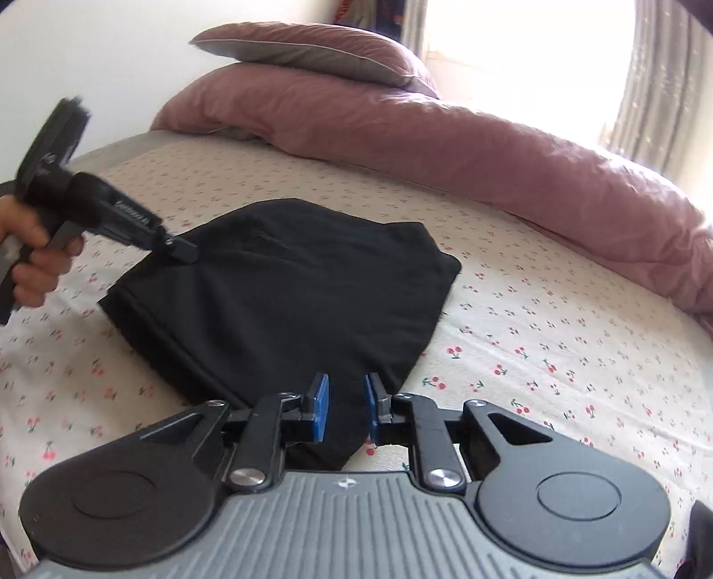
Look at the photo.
- So how far away from us is the stacked pillow located at (x=312, y=54) in this picture?
1. 128cm
2. 61cm
- 2.
- Depth reading at point (x=448, y=314)?
1. 32cm
2. 69cm
3. 15cm
- 1.
- What's farther from the viewpoint: point (x=353, y=339) or point (x=275, y=114)?
1. point (x=275, y=114)
2. point (x=353, y=339)
- 1.
